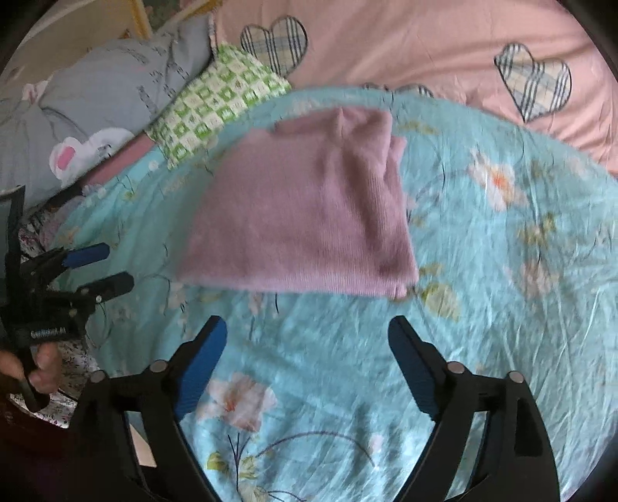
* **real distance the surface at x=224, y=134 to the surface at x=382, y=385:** 20.9 inches
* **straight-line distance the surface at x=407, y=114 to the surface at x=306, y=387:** 16.6 inches
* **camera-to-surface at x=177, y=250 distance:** 11.3 inches
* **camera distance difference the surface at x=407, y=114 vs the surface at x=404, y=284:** 6.3 inches
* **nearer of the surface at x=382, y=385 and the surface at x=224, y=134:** the surface at x=382, y=385
